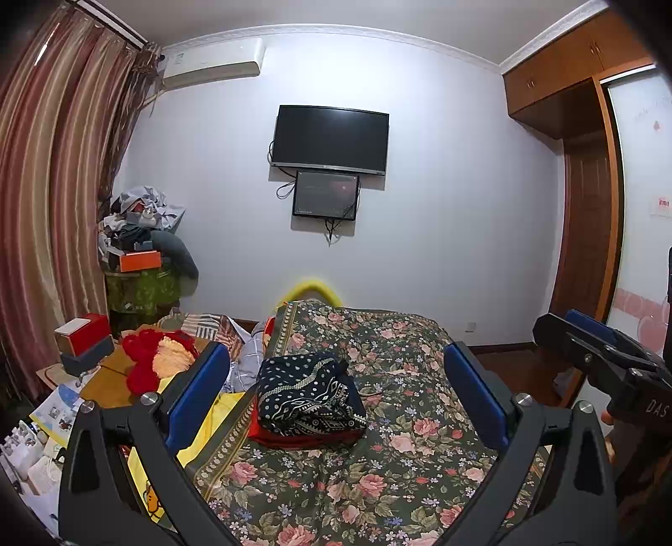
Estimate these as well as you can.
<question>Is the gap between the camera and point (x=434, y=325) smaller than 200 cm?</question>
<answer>Yep</answer>
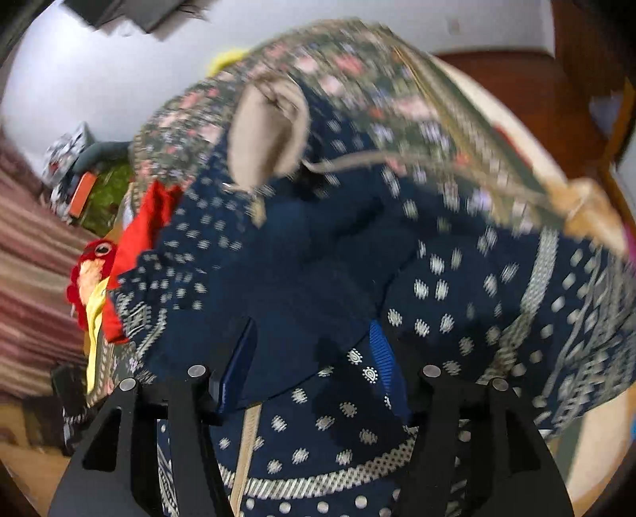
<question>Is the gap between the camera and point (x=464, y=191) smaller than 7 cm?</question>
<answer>Nope</answer>
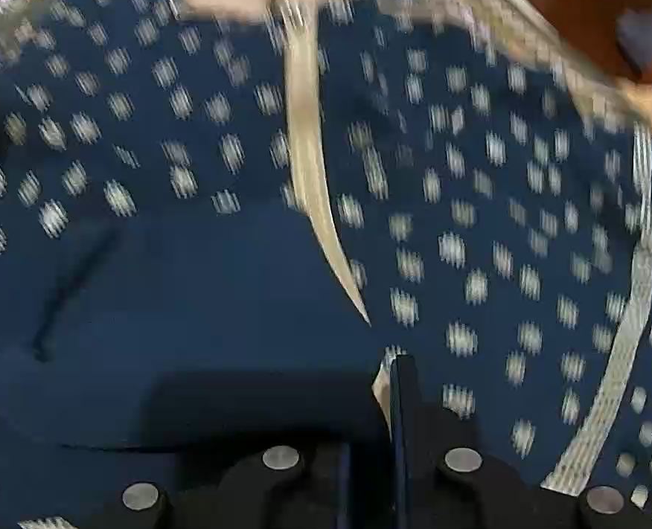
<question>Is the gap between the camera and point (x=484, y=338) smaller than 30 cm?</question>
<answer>Yep</answer>
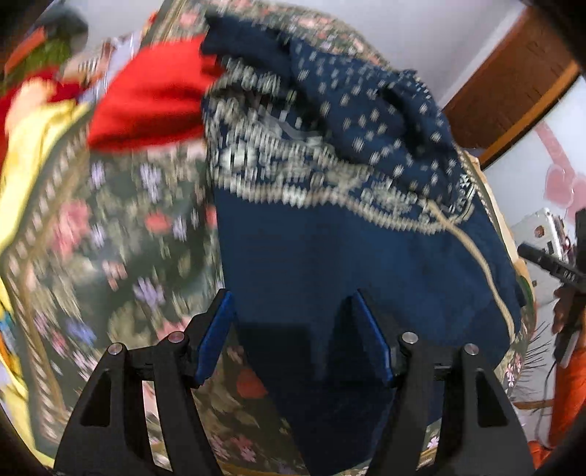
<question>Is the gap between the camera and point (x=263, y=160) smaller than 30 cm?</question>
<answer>Yep</answer>
